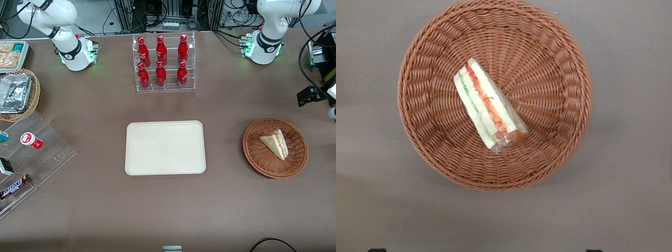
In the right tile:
[request] What's the distance from my viewpoint to the spot at pixel column 410, row 224?
(A) 62.5 cm
(B) 37.7 cm
(C) 22.7 cm
(D) 103.8 cm
[reply] (A)
[request] How far away from the viewer does the sandwich @ column 487, row 105 sit?
(A) 47.1 cm
(B) 102.6 cm
(C) 21.7 cm
(D) 223.4 cm
[reply] (A)
[request] Distance of the spot at pixel column 549, row 231 from the lens?
(A) 257.6 cm
(B) 125.7 cm
(C) 61.3 cm
[reply] (C)
[request] How far into the scene is the basket @ column 430, row 134, counting from the camera?
(A) 108.7 cm
(B) 77.6 cm
(C) 39.5 cm
(D) 55.4 cm
[reply] (D)
[request] Please report the distance between the lens and the spot at pixel column 575, row 72.
(A) 49.9 cm
(B) 30.5 cm
(C) 81.7 cm
[reply] (A)
[request] 100 cm: is the spot at pixel column 524, row 72 farther than that from the camera?
(A) Yes
(B) No
[reply] (B)
